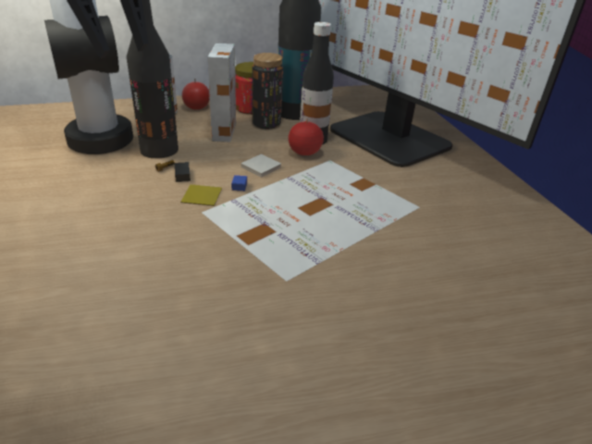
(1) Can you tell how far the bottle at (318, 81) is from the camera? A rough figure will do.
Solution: 91cm
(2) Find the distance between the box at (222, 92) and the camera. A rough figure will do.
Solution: 93cm
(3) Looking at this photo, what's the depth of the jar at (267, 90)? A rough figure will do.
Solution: 99cm
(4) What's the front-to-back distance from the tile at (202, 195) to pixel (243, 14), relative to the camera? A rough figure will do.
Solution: 45cm
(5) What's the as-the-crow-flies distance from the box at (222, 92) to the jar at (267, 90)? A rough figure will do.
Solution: 11cm
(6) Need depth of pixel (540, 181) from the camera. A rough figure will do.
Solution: 239cm
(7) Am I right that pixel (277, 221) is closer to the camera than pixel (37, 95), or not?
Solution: Yes
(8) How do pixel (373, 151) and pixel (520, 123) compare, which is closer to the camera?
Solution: Pixel (520, 123)
